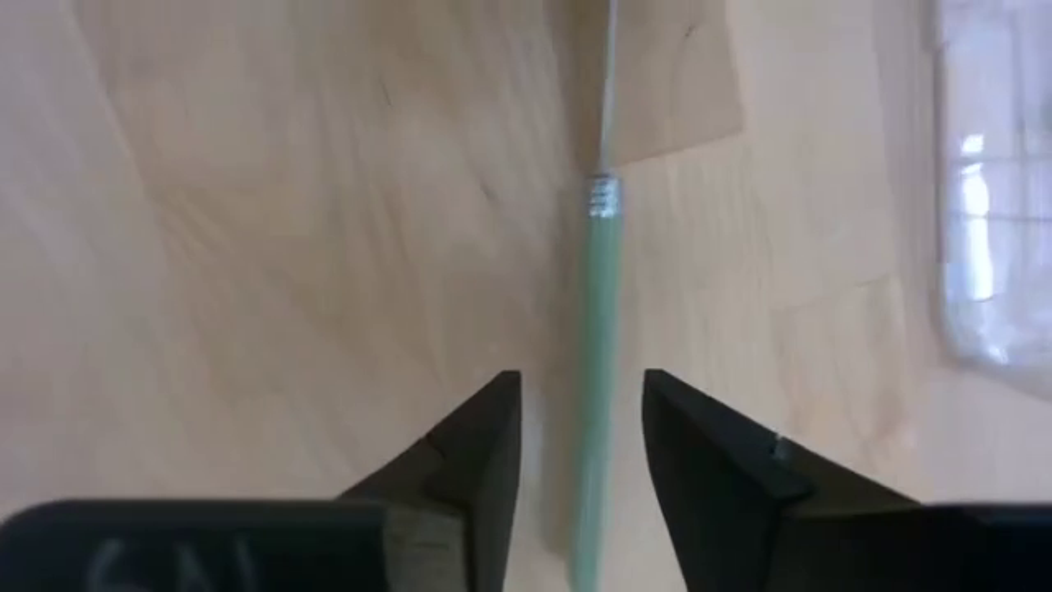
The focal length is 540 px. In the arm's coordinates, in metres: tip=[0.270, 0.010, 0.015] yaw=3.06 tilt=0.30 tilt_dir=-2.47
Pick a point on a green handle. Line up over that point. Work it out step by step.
Green handle: at (604, 212)
Going straight down, the gripper lands at: (549, 353)
Gap right in the picture ≈ 0.013 m
Gap up in the picture ≈ 0.035 m
Picture right, in the arm's axes = (cos(yaw), sin(yaw)) = (cos(3.06), sin(3.06)) = (-0.997, 0.082)
Picture up, in the arm's axes = (-sin(yaw), cos(yaw)) = (-0.082, -0.997)
Move = gap right × picture right + gap up × picture up = 0.013 × (-0.997, 0.082) + 0.035 × (-0.082, -0.997) = (-0.016, -0.034) m
Target = tip + move = (0.270, 0.010) + (-0.016, -0.034) = (0.254, -0.024) m
Distance to move = √((-0.016)² + (-0.034)²) = 0.038 m
Lined up already (within 0.02 m)? 0.038 ≥ 0.02, so no
